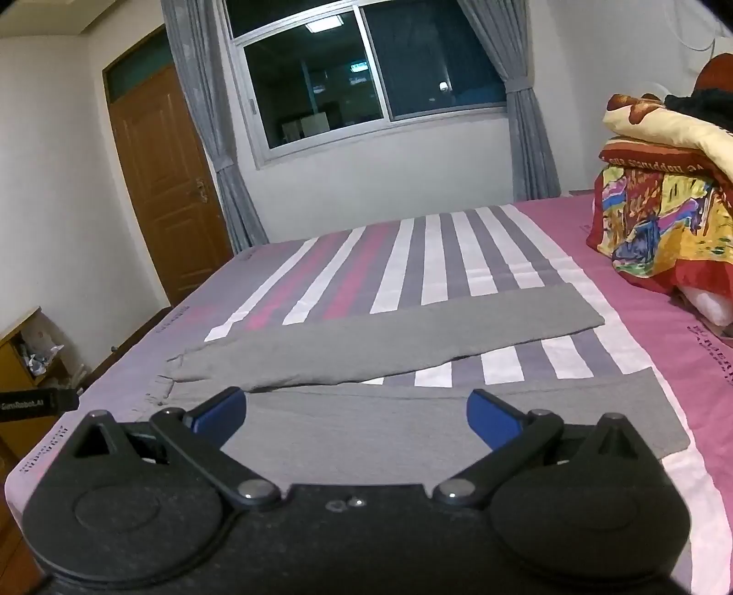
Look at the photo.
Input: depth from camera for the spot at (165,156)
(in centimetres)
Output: ~211.5 cm
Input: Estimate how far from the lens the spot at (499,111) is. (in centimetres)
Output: ~167.6 cm
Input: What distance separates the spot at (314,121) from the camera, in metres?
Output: ~1.962 m
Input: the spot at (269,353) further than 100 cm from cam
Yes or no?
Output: No
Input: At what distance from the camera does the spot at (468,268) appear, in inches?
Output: ~31.8 in
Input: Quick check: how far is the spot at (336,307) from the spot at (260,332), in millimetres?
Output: ~180 mm
